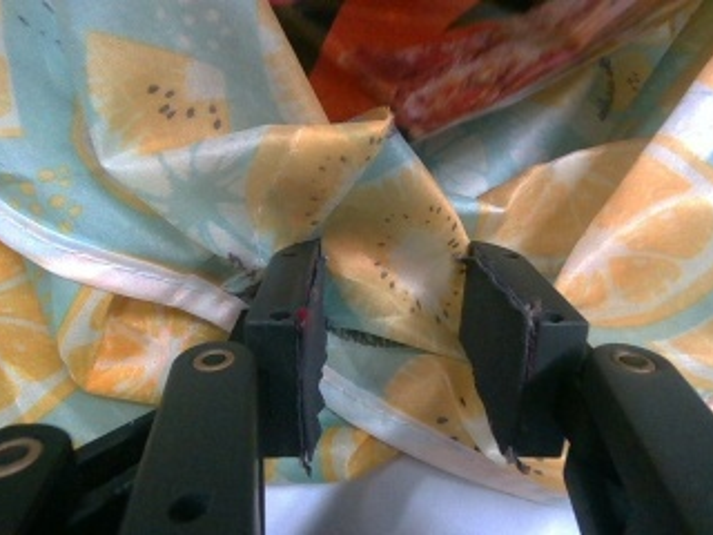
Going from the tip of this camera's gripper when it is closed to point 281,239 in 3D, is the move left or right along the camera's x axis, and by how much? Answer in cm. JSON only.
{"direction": "left", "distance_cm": 2.3}

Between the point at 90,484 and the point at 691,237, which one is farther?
the point at 691,237

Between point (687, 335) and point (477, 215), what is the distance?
56 millimetres

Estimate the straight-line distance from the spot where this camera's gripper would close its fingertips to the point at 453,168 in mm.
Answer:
35

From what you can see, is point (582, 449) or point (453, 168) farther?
point (453, 168)

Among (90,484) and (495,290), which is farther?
(495,290)

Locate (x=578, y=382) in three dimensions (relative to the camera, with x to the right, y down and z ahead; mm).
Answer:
(33, 17, 73)

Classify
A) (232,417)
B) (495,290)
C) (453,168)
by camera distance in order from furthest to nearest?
(453,168) > (495,290) > (232,417)

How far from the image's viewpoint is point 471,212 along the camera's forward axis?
10.1 centimetres

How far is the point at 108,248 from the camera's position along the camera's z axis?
0.264 ft

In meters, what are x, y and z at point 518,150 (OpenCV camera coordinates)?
(0.040, -0.029, 0.119)

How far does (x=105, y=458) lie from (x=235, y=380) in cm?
1.9

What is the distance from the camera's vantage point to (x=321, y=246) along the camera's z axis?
94mm

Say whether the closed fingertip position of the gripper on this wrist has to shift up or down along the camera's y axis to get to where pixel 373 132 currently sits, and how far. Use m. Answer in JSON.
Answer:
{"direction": "up", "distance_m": 0.028}

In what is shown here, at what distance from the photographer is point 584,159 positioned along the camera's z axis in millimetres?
98

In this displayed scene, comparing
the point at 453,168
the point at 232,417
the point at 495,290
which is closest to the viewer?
the point at 232,417

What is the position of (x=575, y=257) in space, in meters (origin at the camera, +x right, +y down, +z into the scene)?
(0.044, -0.002, 0.098)

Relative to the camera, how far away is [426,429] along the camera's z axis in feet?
0.312

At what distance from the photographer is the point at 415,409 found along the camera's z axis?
0.096m

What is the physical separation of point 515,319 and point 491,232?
0.105ft

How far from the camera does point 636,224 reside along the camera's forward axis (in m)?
0.098

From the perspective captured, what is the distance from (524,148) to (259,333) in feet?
0.272

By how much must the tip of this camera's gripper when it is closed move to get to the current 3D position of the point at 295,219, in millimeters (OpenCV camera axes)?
(-20, -11, -20)

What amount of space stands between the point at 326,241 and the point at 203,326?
0.092 feet

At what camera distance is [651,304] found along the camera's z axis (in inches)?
4.03

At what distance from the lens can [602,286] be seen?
0.331 ft

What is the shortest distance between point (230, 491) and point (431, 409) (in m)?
0.056
